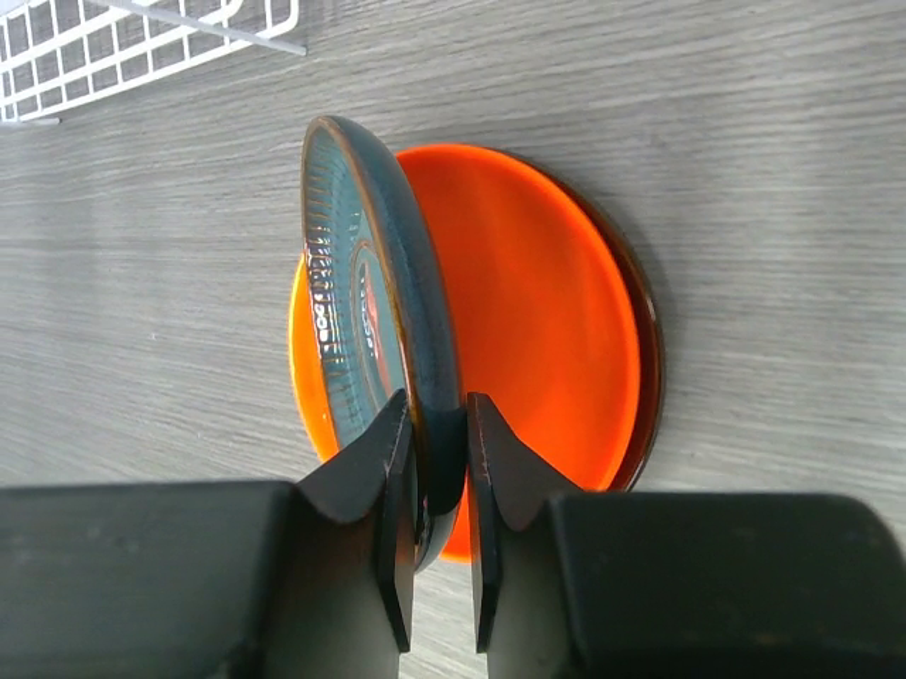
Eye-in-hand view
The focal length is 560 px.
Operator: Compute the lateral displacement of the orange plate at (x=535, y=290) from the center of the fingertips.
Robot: From here, 30 millimetres to the right.
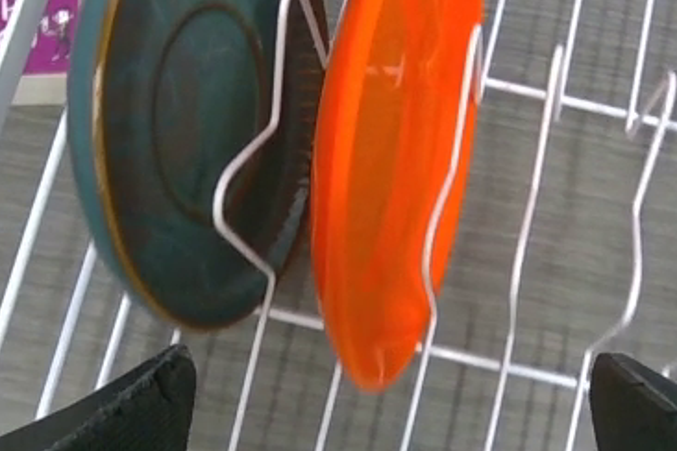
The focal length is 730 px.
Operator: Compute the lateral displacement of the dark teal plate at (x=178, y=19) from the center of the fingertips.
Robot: From here, 62 millimetres to the left.
